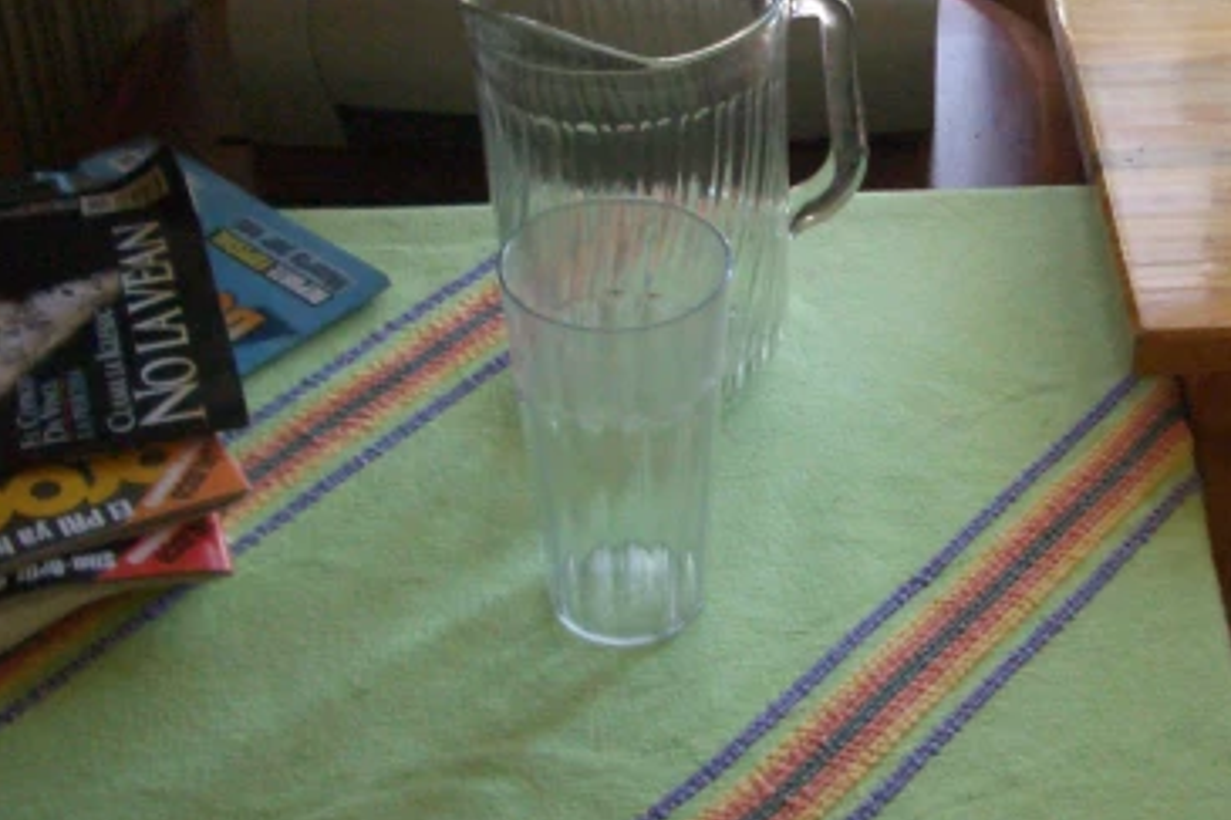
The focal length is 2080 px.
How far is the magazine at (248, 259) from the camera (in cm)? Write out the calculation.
Edge pixels: (134, 143), (308, 341)
Real span ≈ 11.6 cm
Apparent span = √((308 − 134)² + (341 − 143)²) = 264 px
Depth = focal length × real span ÷ apparent span = 2080 × 11.6 ÷ 264 = 91.4 cm
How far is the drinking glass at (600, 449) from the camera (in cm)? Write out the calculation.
Edge pixels: (620, 195), (620, 650)
Real span ≈ 16.2 cm
Apparent span = 650 − 195 = 455 px
Depth = focal length × real span ÷ apparent span = 2080 × 16.2 ÷ 455 = 74.1 cm
